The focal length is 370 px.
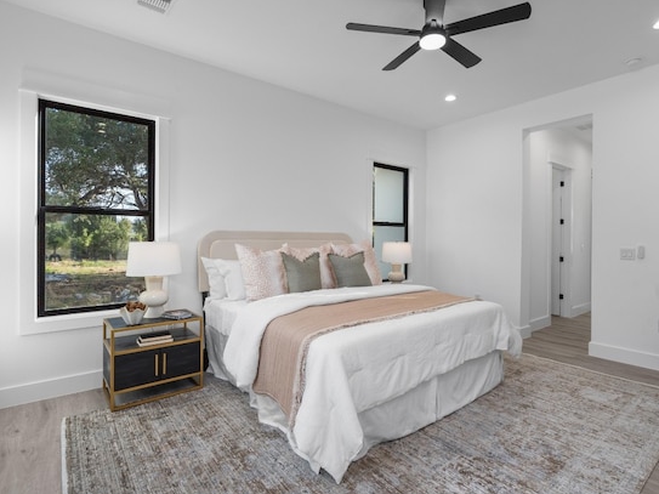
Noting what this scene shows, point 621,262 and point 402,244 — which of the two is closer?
point 621,262

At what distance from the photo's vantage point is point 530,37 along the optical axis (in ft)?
9.65

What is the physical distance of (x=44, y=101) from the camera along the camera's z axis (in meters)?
2.98

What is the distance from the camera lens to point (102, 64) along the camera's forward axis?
3.14 m

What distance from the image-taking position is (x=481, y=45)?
311cm

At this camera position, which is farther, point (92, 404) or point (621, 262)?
point (621, 262)

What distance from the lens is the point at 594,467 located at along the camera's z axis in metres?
1.96

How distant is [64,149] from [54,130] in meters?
0.16

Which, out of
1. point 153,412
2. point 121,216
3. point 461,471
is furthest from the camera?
point 121,216

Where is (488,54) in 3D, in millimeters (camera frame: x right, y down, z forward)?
(1419, -1716, 3251)

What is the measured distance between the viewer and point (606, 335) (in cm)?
376

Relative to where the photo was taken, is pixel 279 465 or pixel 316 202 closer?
pixel 279 465

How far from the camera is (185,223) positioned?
11.6 feet

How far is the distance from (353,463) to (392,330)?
29.4 inches

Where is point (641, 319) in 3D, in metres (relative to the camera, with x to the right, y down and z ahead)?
(3.05, 0.71, 3.50)

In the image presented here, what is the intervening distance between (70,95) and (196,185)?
112cm

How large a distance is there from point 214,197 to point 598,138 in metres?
3.99

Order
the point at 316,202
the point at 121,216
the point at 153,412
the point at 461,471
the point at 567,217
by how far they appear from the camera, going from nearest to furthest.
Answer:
the point at 461,471
the point at 153,412
the point at 121,216
the point at 316,202
the point at 567,217

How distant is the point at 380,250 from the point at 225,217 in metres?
2.35

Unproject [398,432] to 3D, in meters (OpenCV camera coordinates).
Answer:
(0.43, 1.14, 2.28)

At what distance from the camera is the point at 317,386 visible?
1.92 metres

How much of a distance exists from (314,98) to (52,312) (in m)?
3.33

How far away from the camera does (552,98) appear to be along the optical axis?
13.6 ft
